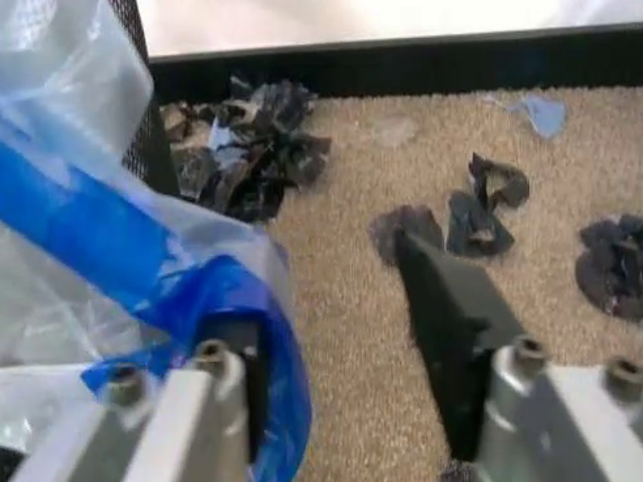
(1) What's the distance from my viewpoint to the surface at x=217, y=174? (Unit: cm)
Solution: approx. 43.3 cm
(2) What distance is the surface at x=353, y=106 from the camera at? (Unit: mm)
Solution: approx. 498 mm
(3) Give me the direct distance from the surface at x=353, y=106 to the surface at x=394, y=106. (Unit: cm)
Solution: approx. 4.6 cm
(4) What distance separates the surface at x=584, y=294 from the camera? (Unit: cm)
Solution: approx. 33.1 cm
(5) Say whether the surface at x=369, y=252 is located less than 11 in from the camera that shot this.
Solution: no
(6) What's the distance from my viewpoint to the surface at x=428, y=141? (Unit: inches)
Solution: approx. 17.7 in
